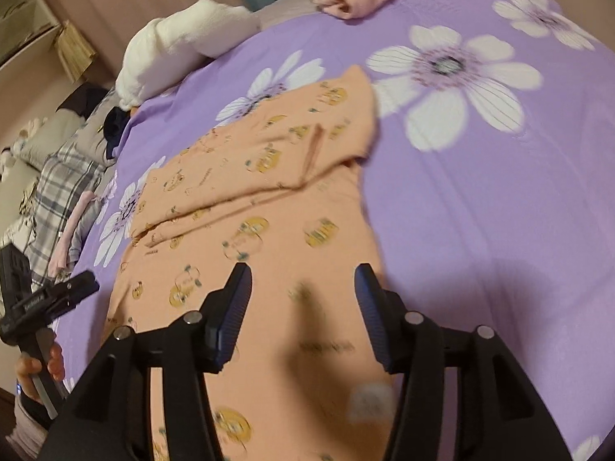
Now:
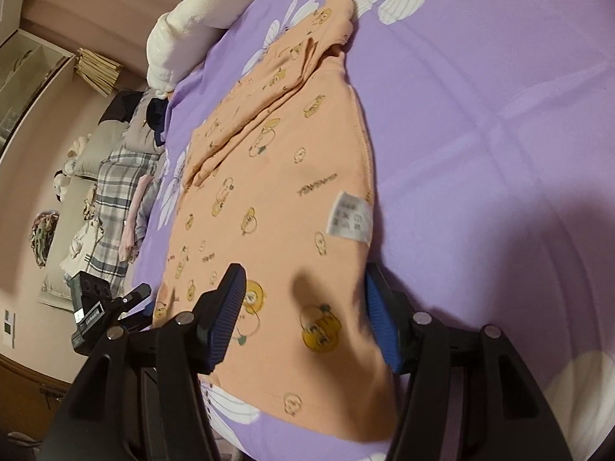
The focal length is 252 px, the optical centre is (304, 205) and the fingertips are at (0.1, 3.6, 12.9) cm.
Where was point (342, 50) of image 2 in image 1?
[360, 164]
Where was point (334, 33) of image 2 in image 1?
[357, 140]
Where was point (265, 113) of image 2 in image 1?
[247, 202]
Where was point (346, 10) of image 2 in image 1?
[371, 108]
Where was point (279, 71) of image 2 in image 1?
[270, 151]
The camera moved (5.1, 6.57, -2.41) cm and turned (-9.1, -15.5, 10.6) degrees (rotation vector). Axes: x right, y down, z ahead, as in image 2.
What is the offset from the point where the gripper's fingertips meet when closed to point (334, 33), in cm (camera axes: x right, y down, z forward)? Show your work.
Same point in image 1: (357, 140)
Lens distortion: significant, but it mostly cancels in the depth
Corrected for the turn = (357, 140) rotated by (9.1, 15.5, -10.6) degrees = (420, 69)
Disparity in x = 420 − 334 = 86 px
Pixels from centre = 420 − 304 = 116 px
Depth = (focal length × move right − pixels from centre × move ahead) ÷ disparity = (252 × 5.1 − 116 × (-2.41)) ÷ 86 = (1285.2 − (-279.56)) ÷ 86 = 1564.76 ÷ 86 = 18.2 cm
Right of the camera ≈ 2.7 cm
Down from the camera ≈ -15.1 cm
From the fingertips = (right, down, depth) − fingertips = (2.7, -15.1, 18.2) − (0.1, 3.6, 12.9) = (2.6, -18.7, 5.3) cm
Between the fingers? no
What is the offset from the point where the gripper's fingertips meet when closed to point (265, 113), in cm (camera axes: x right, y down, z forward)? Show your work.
Same point in image 1: (247, 202)
Lens distortion: too large to triangulate
Estimated depth ≈ 26.3 cm
Right of the camera ≈ -4.3 cm
Down from the camera ≈ -10.2 cm
From the fingertips = (right, down, depth) − fingertips = (-4.3, -10.2, 26.3) − (0.1, 3.6, 12.9) = (-4.4, -13.8, 13.4) cm
Between the fingers? no
